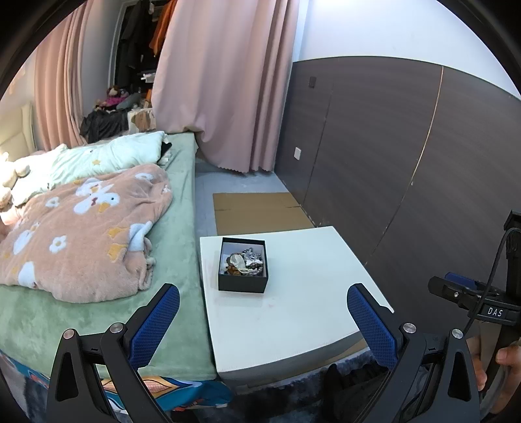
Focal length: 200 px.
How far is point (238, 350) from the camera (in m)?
0.317
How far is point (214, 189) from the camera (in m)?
1.622
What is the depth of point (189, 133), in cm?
138.7
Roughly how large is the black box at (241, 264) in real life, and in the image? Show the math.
Real size ≈ 10.7 cm
Edges: (219, 263), (267, 267)
Apparent size = √((267 - 219)² + (267 - 263)²) = 48 px
